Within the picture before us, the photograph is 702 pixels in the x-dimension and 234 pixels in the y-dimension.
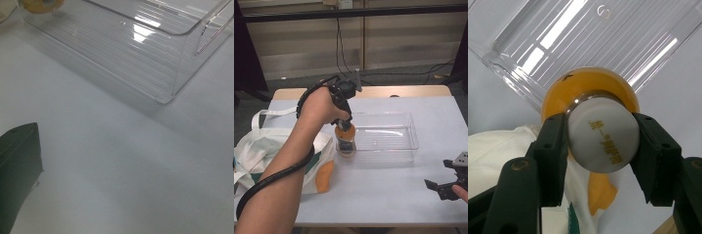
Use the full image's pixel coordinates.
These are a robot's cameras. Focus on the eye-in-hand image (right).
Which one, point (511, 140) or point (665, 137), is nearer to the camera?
point (665, 137)

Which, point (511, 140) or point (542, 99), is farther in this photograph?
point (542, 99)

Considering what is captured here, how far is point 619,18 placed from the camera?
0.840 ft

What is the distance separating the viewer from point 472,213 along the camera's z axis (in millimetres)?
63

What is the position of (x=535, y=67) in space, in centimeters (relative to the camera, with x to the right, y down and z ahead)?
(-6.1, -6.1, 25.9)

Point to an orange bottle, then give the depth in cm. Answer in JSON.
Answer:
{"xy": [603, 140], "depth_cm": 9.0}

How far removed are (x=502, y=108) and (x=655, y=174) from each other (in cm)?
23.2

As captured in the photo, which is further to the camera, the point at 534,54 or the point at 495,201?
the point at 534,54

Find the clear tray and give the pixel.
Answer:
(517, 62)

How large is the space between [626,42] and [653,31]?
3.6 centimetres

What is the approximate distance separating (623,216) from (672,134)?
13.7 centimetres

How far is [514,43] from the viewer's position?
0.252 m

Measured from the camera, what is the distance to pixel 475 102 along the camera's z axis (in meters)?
0.262

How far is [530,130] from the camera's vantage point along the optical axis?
18.5 centimetres

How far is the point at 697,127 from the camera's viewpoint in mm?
288

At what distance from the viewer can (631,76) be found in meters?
0.269

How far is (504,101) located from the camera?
265mm

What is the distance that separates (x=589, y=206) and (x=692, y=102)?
0.187 meters

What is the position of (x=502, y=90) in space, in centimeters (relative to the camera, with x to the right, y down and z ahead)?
(-10.4, -3.4, 26.2)
